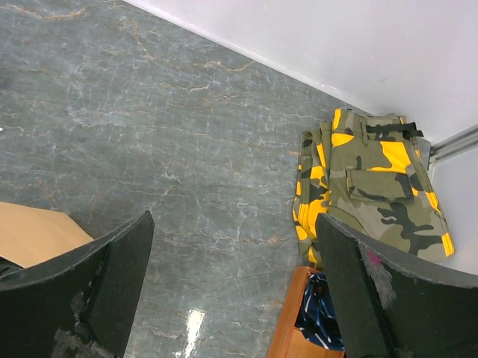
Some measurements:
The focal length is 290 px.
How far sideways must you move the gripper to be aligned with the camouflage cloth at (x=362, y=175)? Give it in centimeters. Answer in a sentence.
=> To be in line with the camouflage cloth at (x=362, y=175), the fingertips should slide 22.8 centimeters right.
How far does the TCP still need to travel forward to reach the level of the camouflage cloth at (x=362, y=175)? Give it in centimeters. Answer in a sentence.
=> For the fingertips to be even with the camouflage cloth at (x=362, y=175), the arm must advance 26.2 centimeters.
